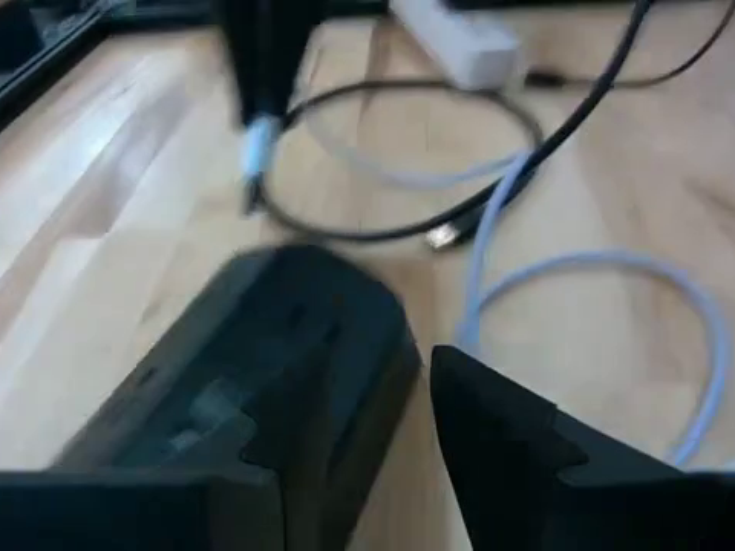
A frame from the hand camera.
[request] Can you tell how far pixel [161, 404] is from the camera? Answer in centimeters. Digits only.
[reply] 12.2
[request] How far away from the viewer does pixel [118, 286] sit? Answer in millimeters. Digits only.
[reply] 246
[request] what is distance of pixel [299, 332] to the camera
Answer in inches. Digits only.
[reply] 5.7
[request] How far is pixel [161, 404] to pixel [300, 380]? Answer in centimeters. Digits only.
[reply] 5.8
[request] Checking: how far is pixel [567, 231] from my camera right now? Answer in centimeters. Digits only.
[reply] 26.0
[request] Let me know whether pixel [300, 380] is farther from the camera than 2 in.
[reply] yes
